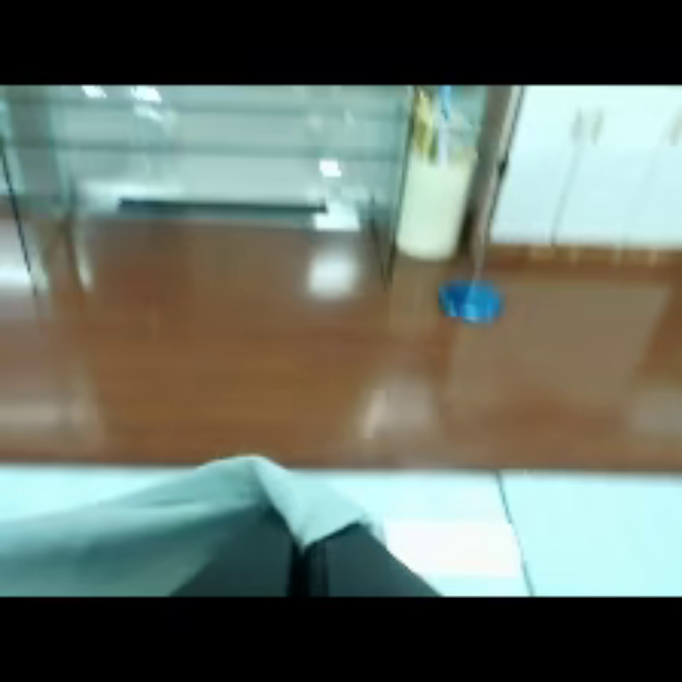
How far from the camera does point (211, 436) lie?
957 mm

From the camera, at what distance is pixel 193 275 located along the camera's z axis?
124.7cm

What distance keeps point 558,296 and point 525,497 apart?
1.631 ft

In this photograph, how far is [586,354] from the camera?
112.9cm

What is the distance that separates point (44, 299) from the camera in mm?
1171

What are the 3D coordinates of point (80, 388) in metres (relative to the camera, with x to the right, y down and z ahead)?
(-0.314, 0.014, 1.018)

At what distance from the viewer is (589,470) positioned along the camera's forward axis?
941 mm

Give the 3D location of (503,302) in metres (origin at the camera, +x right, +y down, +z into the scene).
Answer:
(0.365, -0.133, 1.225)

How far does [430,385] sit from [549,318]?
0.296 metres

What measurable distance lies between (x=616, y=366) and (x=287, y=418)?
53.9 cm

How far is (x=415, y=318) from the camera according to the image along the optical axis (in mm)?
1182

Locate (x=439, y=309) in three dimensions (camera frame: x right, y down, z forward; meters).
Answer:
(0.248, -0.121, 1.205)

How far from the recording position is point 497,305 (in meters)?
1.217

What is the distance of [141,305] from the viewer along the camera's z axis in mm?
1172

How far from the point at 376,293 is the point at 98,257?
0.510 m

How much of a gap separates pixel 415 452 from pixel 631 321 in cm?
52.9

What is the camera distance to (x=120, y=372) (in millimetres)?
1046

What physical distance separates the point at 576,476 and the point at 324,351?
41.1cm
